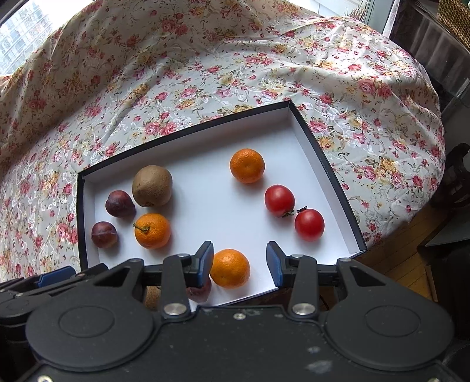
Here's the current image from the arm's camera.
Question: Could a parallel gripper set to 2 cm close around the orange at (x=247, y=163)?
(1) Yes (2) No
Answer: 2

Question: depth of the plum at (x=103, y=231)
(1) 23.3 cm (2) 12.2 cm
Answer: 1

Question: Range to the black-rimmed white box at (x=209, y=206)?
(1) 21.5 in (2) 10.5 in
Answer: 2

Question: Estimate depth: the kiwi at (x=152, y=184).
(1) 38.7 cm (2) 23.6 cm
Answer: 2

